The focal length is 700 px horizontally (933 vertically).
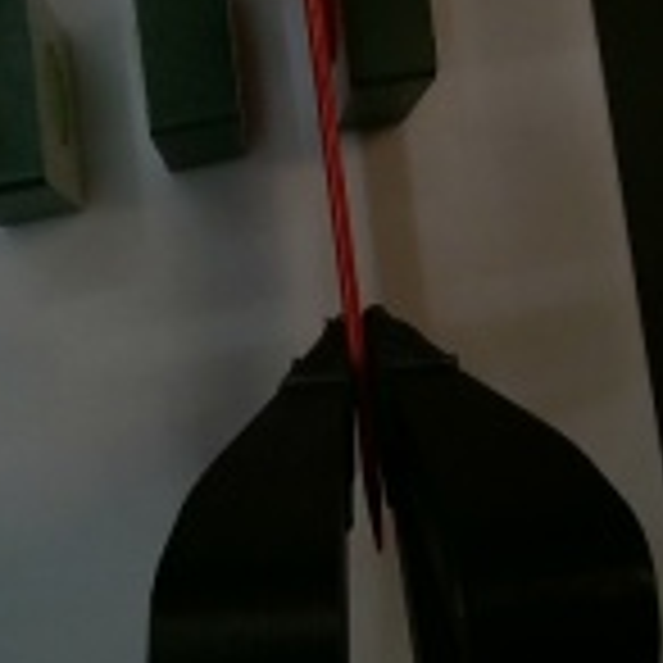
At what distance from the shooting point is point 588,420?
18.2 cm

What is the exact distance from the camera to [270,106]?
0.174 m

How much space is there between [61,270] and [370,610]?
9.9 centimetres

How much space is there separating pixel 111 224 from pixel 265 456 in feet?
0.315

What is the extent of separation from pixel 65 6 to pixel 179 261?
0.055 metres

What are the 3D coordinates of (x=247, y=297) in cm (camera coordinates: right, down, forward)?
(-2.1, -0.7, 17.5)

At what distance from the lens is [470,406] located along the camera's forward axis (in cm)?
10.2

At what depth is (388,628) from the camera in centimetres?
17.8

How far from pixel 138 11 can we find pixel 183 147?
0.077 feet

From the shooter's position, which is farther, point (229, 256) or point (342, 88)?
point (229, 256)

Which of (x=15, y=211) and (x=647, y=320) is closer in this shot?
(x=15, y=211)

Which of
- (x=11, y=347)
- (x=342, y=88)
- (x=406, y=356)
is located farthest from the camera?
(x=11, y=347)

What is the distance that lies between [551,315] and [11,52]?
134 millimetres

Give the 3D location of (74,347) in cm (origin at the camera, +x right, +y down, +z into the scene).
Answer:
(-6.2, 0.3, 17.2)

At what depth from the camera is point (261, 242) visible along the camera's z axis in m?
0.175

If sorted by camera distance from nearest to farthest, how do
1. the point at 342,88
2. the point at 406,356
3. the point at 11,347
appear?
the point at 406,356 → the point at 342,88 → the point at 11,347

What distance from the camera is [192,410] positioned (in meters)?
0.174

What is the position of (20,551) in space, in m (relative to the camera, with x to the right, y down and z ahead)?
(-0.074, 0.039, 0.172)

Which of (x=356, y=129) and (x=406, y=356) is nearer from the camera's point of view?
(x=406, y=356)

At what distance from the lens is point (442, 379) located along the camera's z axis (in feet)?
0.363

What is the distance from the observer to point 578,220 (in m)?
0.181

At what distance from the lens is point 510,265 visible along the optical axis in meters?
0.179

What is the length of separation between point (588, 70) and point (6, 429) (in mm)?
162
